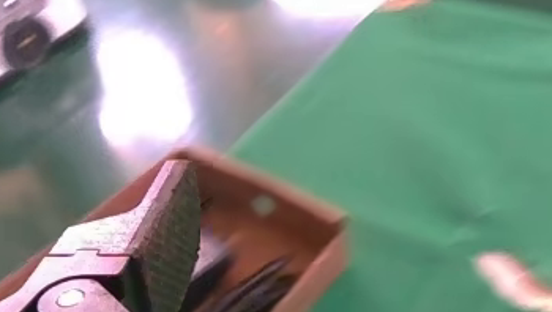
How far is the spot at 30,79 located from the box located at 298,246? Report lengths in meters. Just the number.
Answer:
2.02
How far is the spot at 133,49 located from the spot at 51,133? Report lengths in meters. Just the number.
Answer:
0.48
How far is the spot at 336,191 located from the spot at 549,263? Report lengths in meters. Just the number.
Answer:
0.20
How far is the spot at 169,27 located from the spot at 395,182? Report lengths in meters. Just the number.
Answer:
2.08
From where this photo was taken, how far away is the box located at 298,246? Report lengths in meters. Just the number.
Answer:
0.57
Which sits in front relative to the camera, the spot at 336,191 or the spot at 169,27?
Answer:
spot at 336,191
